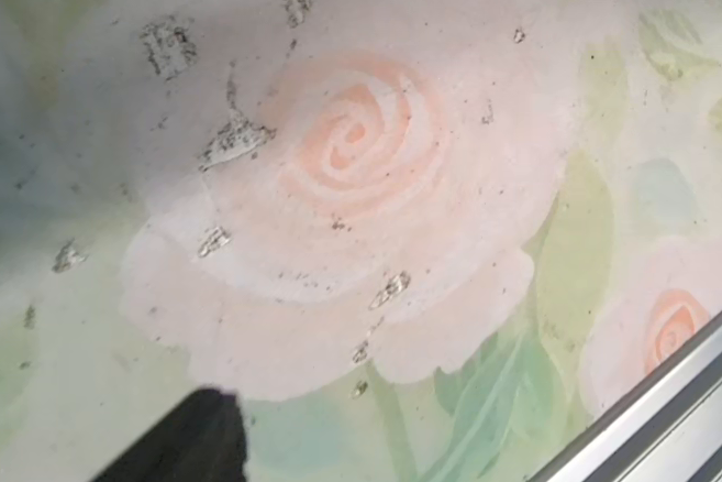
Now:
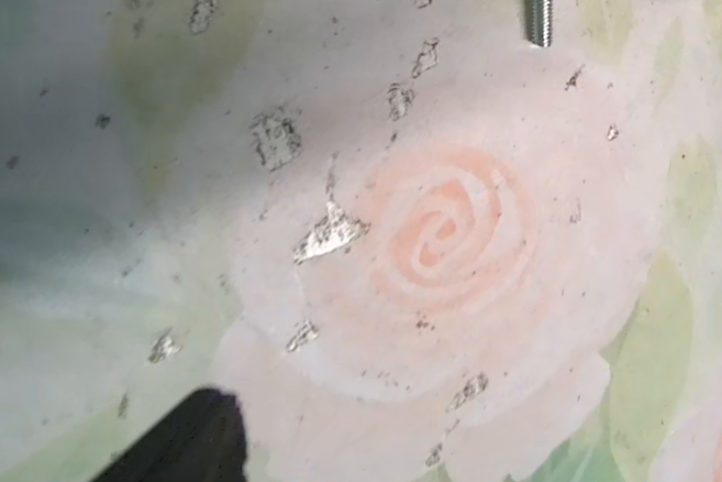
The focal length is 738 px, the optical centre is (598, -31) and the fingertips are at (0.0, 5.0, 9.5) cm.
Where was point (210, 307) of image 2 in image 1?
[114, 216]
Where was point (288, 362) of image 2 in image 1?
[201, 267]
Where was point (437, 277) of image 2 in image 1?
[350, 180]
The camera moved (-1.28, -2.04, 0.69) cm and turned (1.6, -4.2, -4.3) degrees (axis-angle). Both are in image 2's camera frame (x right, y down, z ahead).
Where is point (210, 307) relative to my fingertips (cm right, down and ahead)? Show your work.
In image 1: (114, 216)
Lens distortion: small
Corrected for the turn = (114, 216) rotated by (-1.6, 4.2, 4.3) degrees = (167, 194)
Parallax in y = 194 - 307 = -113 px
Pixels from centre = 194 - (-31) = 225 px
Depth = (focal length * move down - pixels from centre * move ahead) / parallax = (738 * (-2.04) - 225 * 0.69) / (-113) = (-1505.52 - 155.25) / (-113) = -1660.77 / (-113) = 14.7 cm
Right of the camera ~ -7.7 cm
Down from the camera ~ 6.3 cm
Offset = (right, down, depth) - fingertips = (-7.7, 6.3, 14.7) - (0.0, 5.0, 9.5) = (-7.7, 1.3, 5.2) cm
Between the fingers? no
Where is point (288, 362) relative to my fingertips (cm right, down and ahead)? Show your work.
In image 1: (201, 267)
Lens distortion: small
Corrected for the turn = (201, 267) rotated by (-1.6, 4.2, 4.3) degrees = (243, 252)
Parallax in y = 252 - 362 = -110 px
Pixels from centre = 252 - (-31) = 283 px
Depth = (focal length * move down - pixels from centre * move ahead) / parallax = (738 * (-2.04) - 283 * 0.69) / (-110) = (-1505.52 - 195.27) / (-110) = -1700.79 / (-110) = 15.5 cm
Right of the camera ~ -6.5 cm
Down from the camera ~ 7.7 cm
Offset = (right, down, depth) - fingertips = (-6.5, 7.7, 15.5) - (0.0, 5.0, 9.5) = (-6.5, 2.7, 6.0) cm
Between the fingers? no
